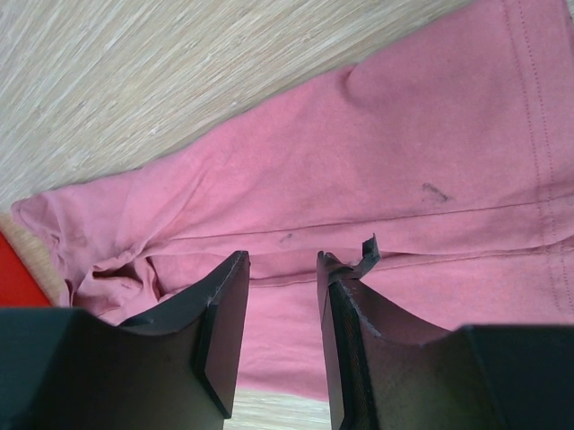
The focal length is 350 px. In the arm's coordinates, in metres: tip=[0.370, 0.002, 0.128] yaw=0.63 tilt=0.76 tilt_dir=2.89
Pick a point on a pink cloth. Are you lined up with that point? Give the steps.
Pink cloth: at (433, 147)
Going straight down, the gripper lands at: (370, 197)
Offset right in the image: about 0.037 m
Offset up in the image: about 0.037 m
Image right, in the arm's axes = (cos(yaw), sin(yaw)) = (cos(0.63), sin(0.63)) = (0.808, 0.589)
Image up, in the arm's axes = (-sin(yaw), cos(yaw)) = (-0.589, 0.808)
Move = offset right * image right + offset up * image up = 0.037 * (0.808, 0.589) + 0.037 * (-0.589, 0.808) = (0.008, 0.052) m
Target = tip + move = (0.370, 0.002) + (0.008, 0.052) = (0.378, 0.054) m
Length of the move = sqrt(0.008^2 + 0.052^2) = 0.053 m
Lined up (within 0.02 m)? 0.053 >= 0.02, so no
